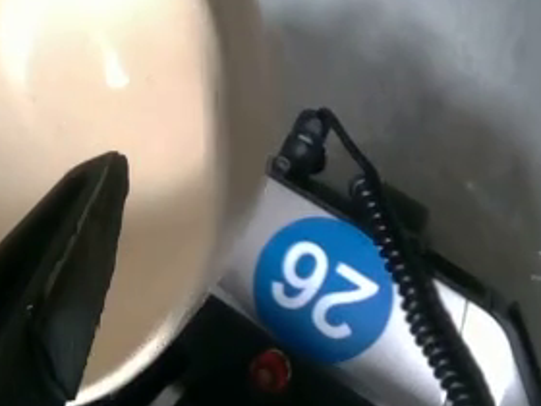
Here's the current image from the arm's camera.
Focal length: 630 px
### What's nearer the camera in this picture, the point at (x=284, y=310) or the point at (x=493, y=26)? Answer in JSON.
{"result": "point at (x=284, y=310)"}

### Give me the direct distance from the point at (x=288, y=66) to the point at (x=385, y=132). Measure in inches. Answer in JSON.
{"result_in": 4.9}

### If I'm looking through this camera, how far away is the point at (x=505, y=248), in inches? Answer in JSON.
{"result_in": 23.3}

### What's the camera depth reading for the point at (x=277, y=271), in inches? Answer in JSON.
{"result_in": 17.0}

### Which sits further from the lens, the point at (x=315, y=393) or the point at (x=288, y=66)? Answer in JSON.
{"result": "point at (x=288, y=66)"}

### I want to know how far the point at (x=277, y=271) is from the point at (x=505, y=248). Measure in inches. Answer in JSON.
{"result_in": 10.7}

